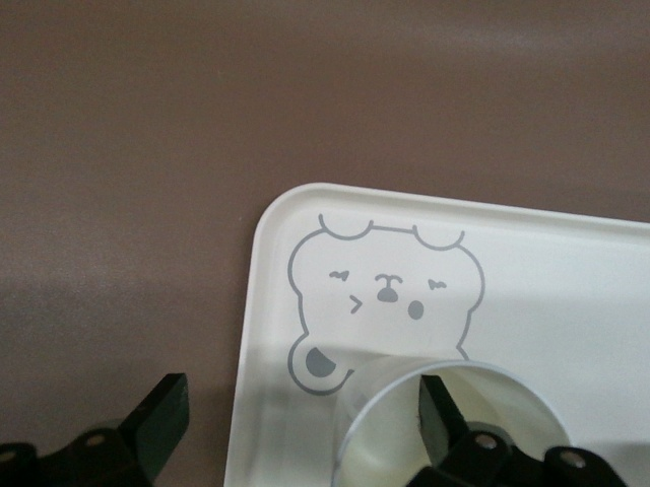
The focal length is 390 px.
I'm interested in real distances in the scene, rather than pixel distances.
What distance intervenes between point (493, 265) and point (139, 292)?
0.183 meters

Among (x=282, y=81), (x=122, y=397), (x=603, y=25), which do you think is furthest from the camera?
(x=603, y=25)

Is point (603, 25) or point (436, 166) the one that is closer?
point (436, 166)

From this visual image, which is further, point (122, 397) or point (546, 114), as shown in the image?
point (546, 114)

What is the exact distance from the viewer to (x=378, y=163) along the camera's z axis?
0.215 meters

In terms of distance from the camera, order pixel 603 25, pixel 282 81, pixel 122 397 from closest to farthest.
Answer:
pixel 122 397 < pixel 282 81 < pixel 603 25

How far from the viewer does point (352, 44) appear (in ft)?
0.731

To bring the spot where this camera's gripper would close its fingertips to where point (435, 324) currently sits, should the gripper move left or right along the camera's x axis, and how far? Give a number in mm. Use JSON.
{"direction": "right", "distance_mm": 65}

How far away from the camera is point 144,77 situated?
0.210 meters

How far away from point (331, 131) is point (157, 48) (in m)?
0.105

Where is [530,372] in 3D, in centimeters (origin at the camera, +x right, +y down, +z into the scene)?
(10.5, 6.5, 20.4)

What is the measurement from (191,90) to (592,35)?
0.240m

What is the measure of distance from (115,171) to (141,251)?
44mm

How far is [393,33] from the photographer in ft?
0.741

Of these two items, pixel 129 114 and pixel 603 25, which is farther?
pixel 603 25

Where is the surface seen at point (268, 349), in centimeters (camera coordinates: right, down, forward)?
(-2.9, 5.0, 19.4)

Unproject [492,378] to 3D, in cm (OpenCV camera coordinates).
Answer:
(8.0, 6.4, 19.0)

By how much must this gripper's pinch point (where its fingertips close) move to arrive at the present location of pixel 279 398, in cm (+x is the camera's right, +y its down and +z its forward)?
(-1.3, 1.1, 2.7)

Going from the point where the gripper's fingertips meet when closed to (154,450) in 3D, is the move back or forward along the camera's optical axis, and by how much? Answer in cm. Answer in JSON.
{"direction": "back", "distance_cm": 4.1}

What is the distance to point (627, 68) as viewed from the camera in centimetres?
23.6

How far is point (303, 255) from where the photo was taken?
0.659 feet

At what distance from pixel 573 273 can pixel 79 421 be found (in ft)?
0.861

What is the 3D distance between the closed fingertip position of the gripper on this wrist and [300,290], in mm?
53

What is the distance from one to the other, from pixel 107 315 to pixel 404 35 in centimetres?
22.2

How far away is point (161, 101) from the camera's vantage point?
8.24 inches

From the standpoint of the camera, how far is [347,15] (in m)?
0.225

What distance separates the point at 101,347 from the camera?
0.190 metres
